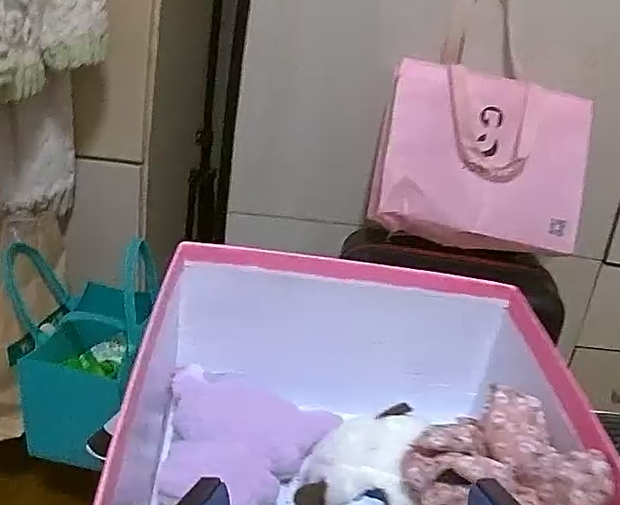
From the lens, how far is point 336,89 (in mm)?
1077

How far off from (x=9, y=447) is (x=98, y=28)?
80.0 cm

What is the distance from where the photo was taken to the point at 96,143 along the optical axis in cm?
122.9

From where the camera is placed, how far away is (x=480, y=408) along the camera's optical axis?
0.416 meters

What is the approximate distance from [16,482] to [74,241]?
0.481 meters

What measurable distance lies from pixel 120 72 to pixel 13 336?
49.8cm

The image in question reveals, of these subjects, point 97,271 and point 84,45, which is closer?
point 84,45

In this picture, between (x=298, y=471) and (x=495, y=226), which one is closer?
(x=298, y=471)

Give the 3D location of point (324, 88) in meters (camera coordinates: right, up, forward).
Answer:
(0.021, 0.263, 1.076)

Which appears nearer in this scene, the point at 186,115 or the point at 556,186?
the point at 556,186

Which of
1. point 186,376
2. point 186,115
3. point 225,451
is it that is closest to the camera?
point 225,451

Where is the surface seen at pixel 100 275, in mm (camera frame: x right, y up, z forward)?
(-420, -40, 1332)

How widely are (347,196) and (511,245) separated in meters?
0.290

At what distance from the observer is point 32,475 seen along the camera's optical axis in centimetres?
116.9

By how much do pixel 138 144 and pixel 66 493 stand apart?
0.654 meters

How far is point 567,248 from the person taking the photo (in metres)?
0.996

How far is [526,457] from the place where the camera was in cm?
28.2

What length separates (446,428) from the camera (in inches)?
11.87

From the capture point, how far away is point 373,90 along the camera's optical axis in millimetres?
1076

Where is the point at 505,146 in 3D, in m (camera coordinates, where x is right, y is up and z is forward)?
(0.293, 0.164, 0.999)

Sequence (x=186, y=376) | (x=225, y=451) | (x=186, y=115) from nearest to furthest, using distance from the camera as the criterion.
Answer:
1. (x=225, y=451)
2. (x=186, y=376)
3. (x=186, y=115)

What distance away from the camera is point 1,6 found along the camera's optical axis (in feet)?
2.833

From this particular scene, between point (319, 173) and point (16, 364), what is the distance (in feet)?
1.922
